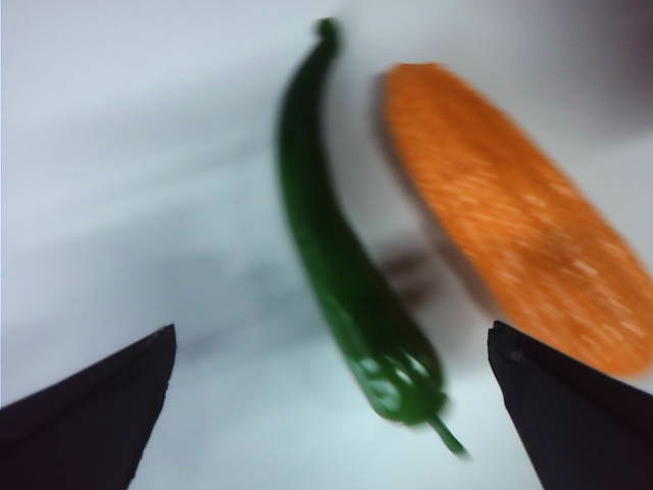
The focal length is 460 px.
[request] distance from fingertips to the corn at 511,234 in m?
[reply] about 0.072 m
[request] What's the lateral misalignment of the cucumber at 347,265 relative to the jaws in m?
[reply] 0.005 m to the right
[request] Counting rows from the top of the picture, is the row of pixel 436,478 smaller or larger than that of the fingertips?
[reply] larger
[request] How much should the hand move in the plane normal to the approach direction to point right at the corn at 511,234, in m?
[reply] 0.060 m to the right / 0.020 m up
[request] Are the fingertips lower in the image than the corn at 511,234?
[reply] yes
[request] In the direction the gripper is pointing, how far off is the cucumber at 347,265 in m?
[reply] about 0.034 m
